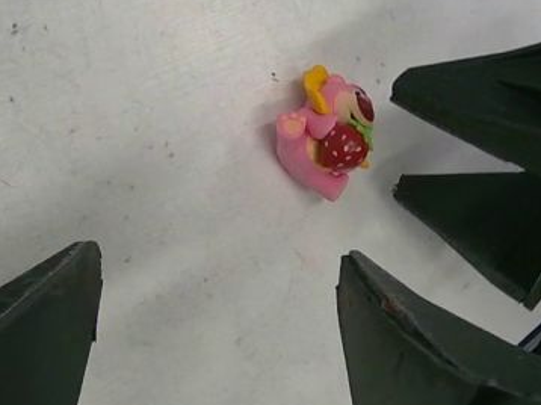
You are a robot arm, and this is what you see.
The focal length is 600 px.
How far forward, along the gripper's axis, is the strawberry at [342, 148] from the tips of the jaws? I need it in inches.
Still 4.0 inches.
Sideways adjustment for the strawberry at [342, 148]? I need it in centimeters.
Probably 5.0 centimeters to the right.
